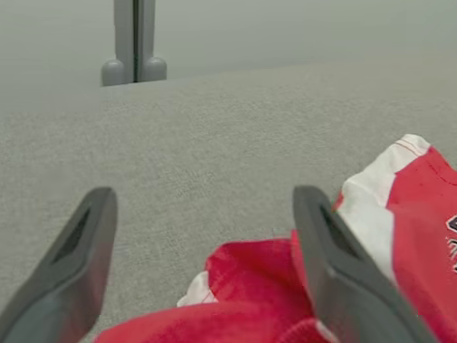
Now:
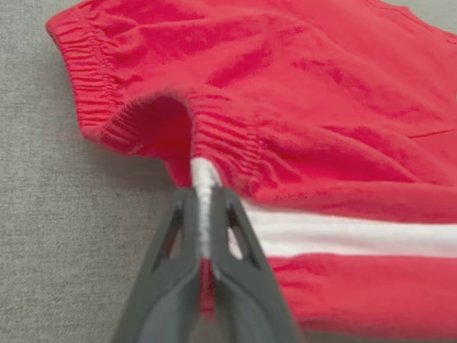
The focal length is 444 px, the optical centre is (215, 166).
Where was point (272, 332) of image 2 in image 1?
on the gripper
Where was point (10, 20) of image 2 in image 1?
out of view
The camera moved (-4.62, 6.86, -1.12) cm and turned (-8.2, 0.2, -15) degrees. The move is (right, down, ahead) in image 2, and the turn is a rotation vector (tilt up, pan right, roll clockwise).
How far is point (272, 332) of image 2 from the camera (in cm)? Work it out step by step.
In image 1: it moves with the camera, so can't triangulate
Depth by eye ≈ 6.7 cm
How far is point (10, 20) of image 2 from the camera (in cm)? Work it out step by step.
In image 1: out of view, so can't triangulate
Depth by eye ≈ 24.2 cm
